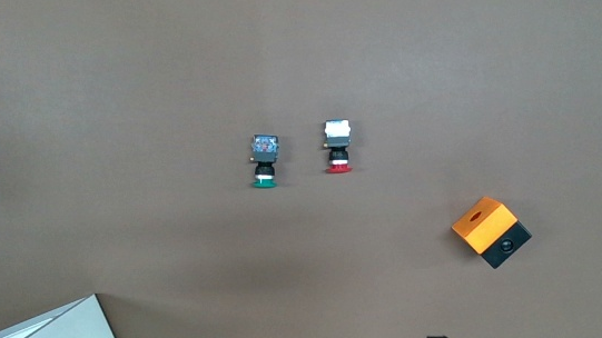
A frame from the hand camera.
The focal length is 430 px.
**Question:** What would you say the width of the orange block is?
**Answer:** about 6.9 cm

**Question:** How far is the orange block from where the picture was taken?
**Answer:** about 60.0 cm

